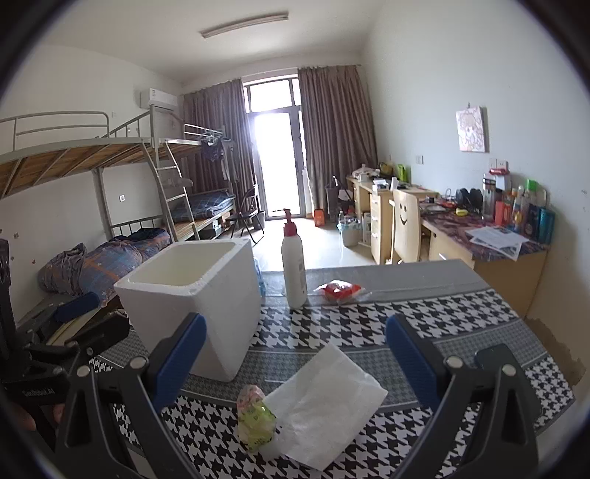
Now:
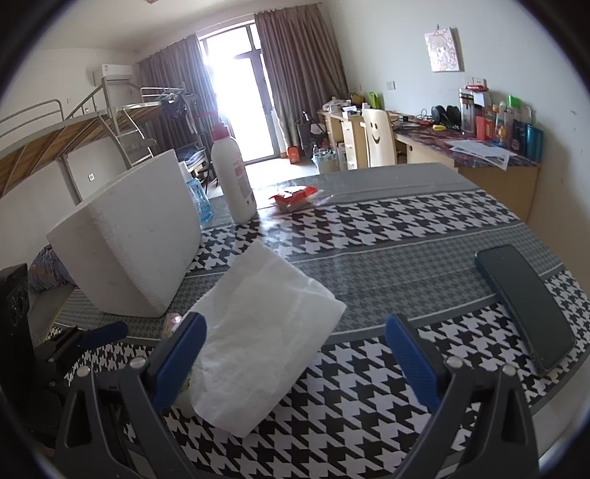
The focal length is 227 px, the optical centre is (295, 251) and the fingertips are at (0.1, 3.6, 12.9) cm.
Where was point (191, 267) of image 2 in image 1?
[253, 342]
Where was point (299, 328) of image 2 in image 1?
[360, 406]
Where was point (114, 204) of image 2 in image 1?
[211, 295]
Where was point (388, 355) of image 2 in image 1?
[408, 422]
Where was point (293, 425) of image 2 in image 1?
[346, 464]
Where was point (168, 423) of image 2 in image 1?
[245, 465]
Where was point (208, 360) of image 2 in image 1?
[297, 424]
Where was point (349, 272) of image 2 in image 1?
[385, 364]
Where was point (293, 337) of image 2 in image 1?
[356, 411]
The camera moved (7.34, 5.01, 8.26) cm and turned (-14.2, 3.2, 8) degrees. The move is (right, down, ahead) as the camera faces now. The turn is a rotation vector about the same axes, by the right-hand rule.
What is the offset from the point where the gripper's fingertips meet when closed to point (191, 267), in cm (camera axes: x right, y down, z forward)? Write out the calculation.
Match in image 1: (253, 342)
Lens distortion: too large to triangulate
Depth by eye: about 30.6 cm
Right of the camera: about -15.1 cm
Down from the camera: about 2.4 cm
From the fingertips = (right, down, depth) - fingertips = (-15.1, 2.4, 30.6) - (0.1, 3.6, 12.9) = (-15.2, -1.2, 17.7) cm
Between the fingers? no
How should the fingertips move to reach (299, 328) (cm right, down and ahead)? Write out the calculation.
Match in image 1: (360, 406)
Lens distortion: too large to triangulate
Depth by eye: about 14.6 cm
Right of the camera: about 0.3 cm
Down from the camera: about 5.2 cm
From the fingertips = (right, down, depth) - fingertips = (0.3, 5.2, 14.6) - (0.1, 3.6, 12.9) = (0.2, 1.6, 1.7) cm
Between the fingers? no
